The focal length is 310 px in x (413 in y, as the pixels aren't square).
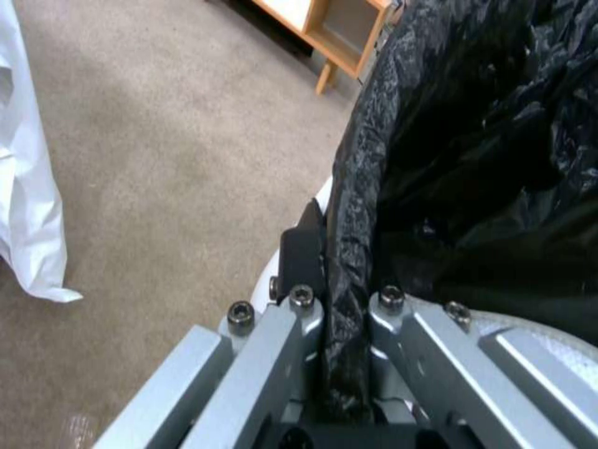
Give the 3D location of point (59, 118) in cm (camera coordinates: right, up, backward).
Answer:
(-57.2, 18.9, -72.3)

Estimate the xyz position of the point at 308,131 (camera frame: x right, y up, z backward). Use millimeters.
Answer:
(37, 271, -1206)

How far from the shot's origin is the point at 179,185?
30.24 inches

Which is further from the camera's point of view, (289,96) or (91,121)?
(289,96)

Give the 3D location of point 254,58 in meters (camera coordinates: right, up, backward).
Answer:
(-0.199, 0.559, -1.374)

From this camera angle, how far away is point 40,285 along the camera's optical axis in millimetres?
468

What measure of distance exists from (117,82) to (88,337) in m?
0.617

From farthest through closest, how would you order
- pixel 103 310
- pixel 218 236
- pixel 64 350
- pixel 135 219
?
pixel 218 236 → pixel 135 219 → pixel 103 310 → pixel 64 350

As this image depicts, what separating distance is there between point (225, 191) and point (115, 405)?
1.514 ft

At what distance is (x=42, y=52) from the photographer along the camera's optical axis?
820 mm

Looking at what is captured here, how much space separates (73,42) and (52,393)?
80.6 centimetres

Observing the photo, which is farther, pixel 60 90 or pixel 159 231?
pixel 60 90

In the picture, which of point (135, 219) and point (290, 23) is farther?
point (290, 23)

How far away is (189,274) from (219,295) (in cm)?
7.2

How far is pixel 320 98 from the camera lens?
143.8 cm

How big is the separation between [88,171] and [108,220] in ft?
0.388

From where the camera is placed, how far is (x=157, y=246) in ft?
2.130

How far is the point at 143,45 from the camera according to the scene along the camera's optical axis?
1.050 meters

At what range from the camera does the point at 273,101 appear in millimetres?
1226

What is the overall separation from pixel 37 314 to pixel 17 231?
12.9 cm

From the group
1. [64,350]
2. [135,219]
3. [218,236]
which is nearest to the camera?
[64,350]

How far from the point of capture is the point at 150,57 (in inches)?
40.41

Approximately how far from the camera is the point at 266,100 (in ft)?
3.956
